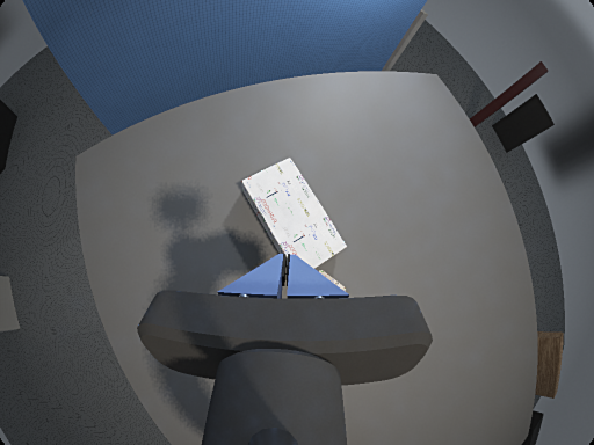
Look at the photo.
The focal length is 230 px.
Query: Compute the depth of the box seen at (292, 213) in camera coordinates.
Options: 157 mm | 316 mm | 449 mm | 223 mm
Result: 316 mm
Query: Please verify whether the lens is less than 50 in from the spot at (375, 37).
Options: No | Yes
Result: Yes
